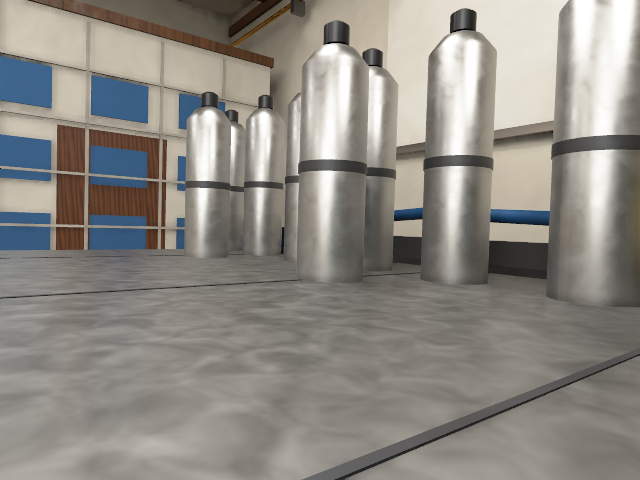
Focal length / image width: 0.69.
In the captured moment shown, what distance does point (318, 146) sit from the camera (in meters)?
1.112

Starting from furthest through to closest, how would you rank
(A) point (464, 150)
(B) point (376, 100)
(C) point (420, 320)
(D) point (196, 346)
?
(B) point (376, 100) → (A) point (464, 150) → (C) point (420, 320) → (D) point (196, 346)

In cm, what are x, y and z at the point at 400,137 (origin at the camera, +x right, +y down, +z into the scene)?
(47.0, -59.8, 259.3)

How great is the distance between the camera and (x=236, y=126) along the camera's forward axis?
2.299m

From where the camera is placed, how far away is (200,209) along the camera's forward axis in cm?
177.2

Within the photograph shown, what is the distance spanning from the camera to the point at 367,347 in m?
0.522

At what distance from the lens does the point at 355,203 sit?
1.129 m

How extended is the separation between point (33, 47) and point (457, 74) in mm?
2555

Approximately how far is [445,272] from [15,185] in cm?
251.9

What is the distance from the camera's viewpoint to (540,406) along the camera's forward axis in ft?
1.181

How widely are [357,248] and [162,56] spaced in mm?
2521

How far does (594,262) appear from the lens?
87.8 centimetres

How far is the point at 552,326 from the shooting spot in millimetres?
670

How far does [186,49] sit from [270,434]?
3285 millimetres

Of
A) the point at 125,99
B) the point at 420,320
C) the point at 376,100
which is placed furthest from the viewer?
the point at 125,99

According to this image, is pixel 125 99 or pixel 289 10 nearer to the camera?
pixel 125 99

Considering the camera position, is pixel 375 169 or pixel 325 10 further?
pixel 325 10

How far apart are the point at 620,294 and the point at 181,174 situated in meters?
2.779

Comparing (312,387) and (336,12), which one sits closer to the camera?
(312,387)

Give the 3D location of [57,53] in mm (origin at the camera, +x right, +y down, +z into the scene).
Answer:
(-1558, -1107, 2639)

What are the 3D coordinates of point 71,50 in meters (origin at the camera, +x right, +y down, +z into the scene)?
(-1.499, -1.143, 2.681)

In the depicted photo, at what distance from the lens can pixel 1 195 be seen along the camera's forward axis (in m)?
2.505

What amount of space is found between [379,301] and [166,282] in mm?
502
